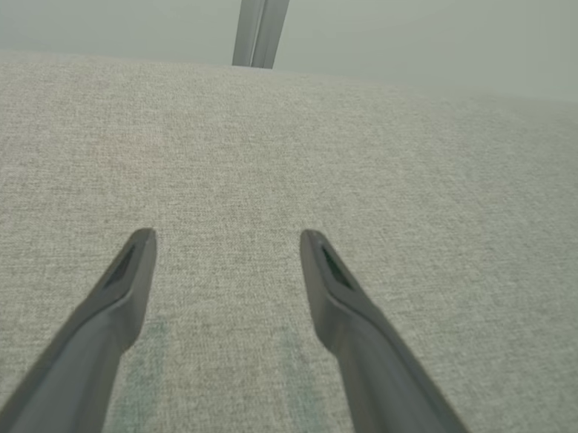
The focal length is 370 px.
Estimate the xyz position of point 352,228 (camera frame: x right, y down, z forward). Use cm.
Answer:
(3.0, 0.6, 18.6)

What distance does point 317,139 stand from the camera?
241mm

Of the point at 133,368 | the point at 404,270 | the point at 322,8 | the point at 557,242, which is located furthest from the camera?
the point at 322,8

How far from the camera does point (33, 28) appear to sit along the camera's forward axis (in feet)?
1.59

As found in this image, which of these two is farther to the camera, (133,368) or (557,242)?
(557,242)

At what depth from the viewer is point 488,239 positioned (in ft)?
0.69

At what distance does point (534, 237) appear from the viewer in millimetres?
222

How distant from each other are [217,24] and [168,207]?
520 mm

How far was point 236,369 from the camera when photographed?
0.12 m

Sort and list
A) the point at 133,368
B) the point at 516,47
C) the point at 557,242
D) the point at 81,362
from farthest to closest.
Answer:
the point at 516,47 > the point at 557,242 > the point at 133,368 > the point at 81,362

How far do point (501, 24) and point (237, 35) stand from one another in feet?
1.62

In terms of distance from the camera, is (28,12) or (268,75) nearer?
(268,75)

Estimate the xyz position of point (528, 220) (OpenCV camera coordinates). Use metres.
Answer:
(0.136, 0.002, 0.233)

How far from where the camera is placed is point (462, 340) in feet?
0.51

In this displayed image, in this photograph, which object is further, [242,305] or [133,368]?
[242,305]

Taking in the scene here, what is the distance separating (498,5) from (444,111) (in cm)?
52.0

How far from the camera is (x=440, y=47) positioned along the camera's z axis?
0.73 meters

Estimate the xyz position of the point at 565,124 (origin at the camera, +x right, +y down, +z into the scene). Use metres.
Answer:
(0.269, -0.091, 0.402)

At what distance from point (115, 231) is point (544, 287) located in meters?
0.20

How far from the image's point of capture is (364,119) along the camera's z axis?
11.14 inches

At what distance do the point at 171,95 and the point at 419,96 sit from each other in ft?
0.78

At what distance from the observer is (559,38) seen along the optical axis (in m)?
0.80

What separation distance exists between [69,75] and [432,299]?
0.27 meters
